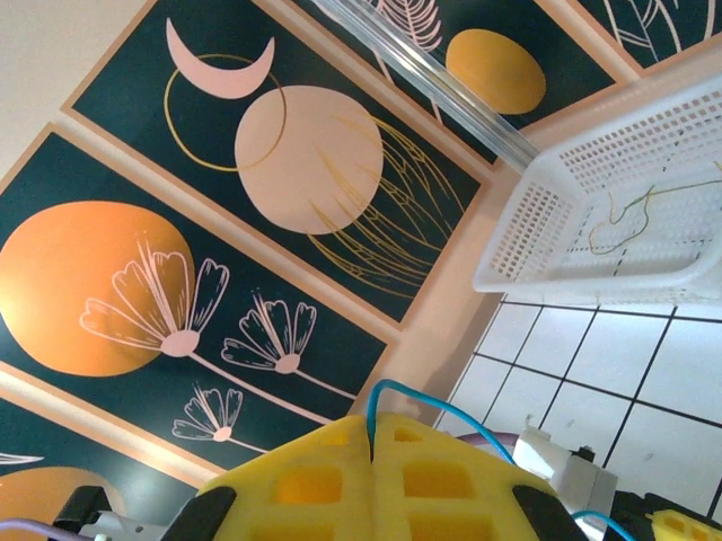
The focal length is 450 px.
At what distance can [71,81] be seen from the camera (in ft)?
2.079

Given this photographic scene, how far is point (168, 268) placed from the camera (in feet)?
2.227

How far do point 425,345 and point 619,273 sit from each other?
1.147 ft

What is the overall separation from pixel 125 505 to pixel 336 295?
1.478 feet

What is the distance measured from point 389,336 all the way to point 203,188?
395 millimetres

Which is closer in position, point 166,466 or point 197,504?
point 197,504

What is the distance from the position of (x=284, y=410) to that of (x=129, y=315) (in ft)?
0.932

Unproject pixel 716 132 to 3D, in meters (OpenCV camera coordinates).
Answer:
(0.408, -0.164, 0.506)

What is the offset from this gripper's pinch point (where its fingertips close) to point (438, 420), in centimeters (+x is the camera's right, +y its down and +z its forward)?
(12.5, 20.5, 63.8)

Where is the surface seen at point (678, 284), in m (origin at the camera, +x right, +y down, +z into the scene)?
(0.268, 0.008, 0.372)

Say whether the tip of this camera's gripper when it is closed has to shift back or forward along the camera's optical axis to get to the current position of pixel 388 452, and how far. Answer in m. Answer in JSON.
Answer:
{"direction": "back", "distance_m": 0.020}

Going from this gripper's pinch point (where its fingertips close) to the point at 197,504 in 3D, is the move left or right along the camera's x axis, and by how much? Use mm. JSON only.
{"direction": "left", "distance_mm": 24}

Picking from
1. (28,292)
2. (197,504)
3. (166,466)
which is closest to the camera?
(197,504)

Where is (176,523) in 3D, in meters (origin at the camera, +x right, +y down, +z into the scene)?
(-0.024, 0.032, 0.057)

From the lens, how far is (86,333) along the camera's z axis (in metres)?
0.643

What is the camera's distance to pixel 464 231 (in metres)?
0.832

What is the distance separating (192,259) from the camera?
2.263 ft

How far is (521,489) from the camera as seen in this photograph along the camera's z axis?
62mm

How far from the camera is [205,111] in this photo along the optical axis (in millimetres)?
695

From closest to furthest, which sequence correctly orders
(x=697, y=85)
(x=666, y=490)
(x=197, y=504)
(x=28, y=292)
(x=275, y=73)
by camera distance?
(x=197, y=504), (x=666, y=490), (x=697, y=85), (x=28, y=292), (x=275, y=73)

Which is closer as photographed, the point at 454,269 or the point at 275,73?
the point at 275,73

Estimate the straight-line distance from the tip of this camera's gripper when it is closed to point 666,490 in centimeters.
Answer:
42.5

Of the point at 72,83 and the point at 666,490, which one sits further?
the point at 72,83

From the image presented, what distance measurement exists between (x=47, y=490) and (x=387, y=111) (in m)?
0.792

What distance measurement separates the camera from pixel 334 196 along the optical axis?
0.760m

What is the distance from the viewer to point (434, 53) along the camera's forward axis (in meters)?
0.758

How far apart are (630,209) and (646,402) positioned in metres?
0.289
